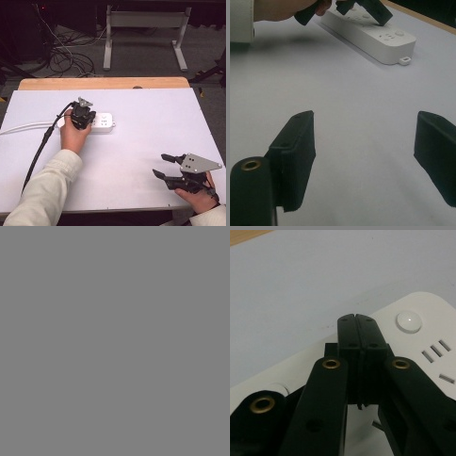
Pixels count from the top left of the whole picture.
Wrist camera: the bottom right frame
How broad is the round button seen at <409, 320>?
I'd put it at 1.5 cm.
What's the z-distance of the power strip seen at <442, 352> from the camera?
Close to 11.2 cm.
